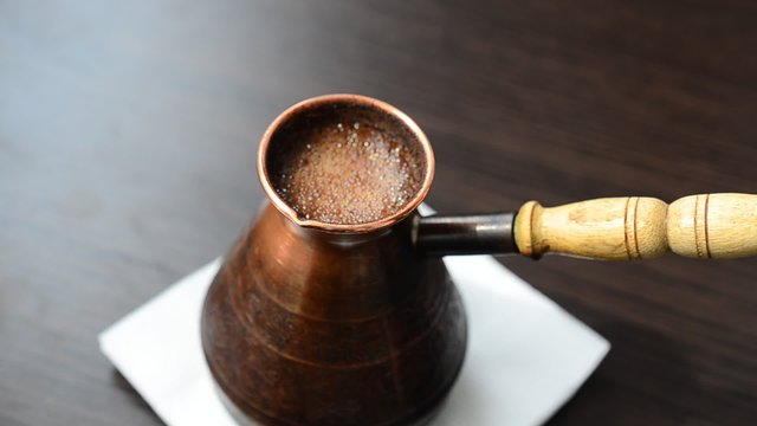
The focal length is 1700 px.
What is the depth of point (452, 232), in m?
0.620
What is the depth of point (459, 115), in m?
0.828
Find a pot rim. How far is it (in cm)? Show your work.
Position in the image: (344, 101)
Opposite edges: (258, 155), (433, 170)
Apparent size = sqrt((433 - 258)**2 + (170 - 155)**2) = 176 px
Physical size ~ 6.4 cm
Distance = focal length * physical size / apparent size = 1700 * 6.4 / 176 = 61.8 cm
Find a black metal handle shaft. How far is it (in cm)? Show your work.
Position in the image: (465, 234)
Opposite edges: (415, 236), (511, 233)
Apparent size = sqrt((511 - 415)**2 + (236 - 233)**2) = 96 px
Physical size ~ 3.5 cm
Distance = focal length * physical size / apparent size = 1700 * 3.5 / 96 = 62.0 cm
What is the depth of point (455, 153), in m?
0.810
